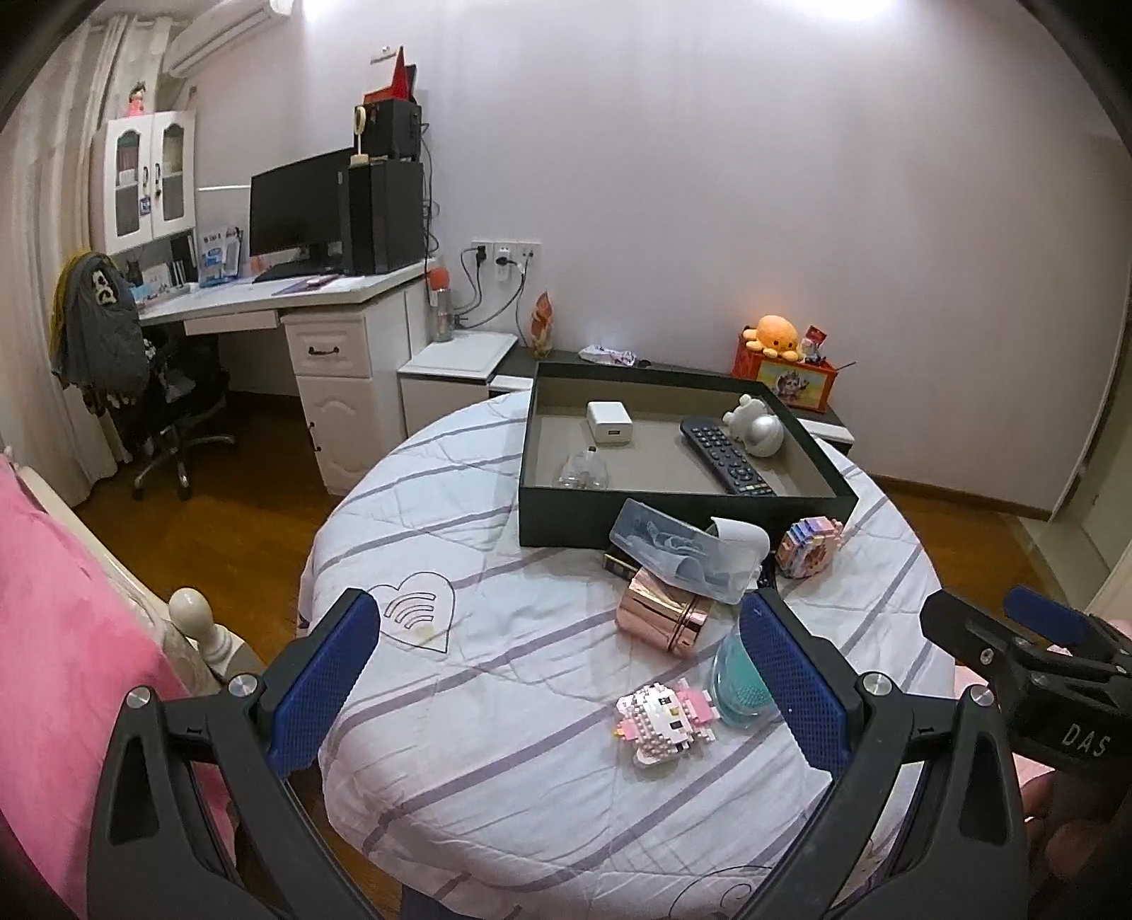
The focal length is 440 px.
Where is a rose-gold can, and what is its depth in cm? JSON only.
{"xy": [662, 614], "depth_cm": 23.8}
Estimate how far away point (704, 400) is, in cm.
50.2
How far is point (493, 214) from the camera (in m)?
1.323
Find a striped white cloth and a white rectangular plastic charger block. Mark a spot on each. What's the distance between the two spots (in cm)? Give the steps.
Striped white cloth: pixel (477, 771), depth: about 18.1 cm
White rectangular plastic charger block: pixel (610, 426), depth: about 44.1 cm
Difference in the image plane: about 21.9 cm
Depth difference = 44.1 - 18.1 = 26.0 cm
Distance = sqrt(difference in the image plane^2 + depth difference^2) = sqrt(21.9^2 + 26.0^2) = 34.0 cm
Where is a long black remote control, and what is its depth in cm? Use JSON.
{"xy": [705, 436], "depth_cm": 44.0}
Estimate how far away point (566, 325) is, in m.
1.517
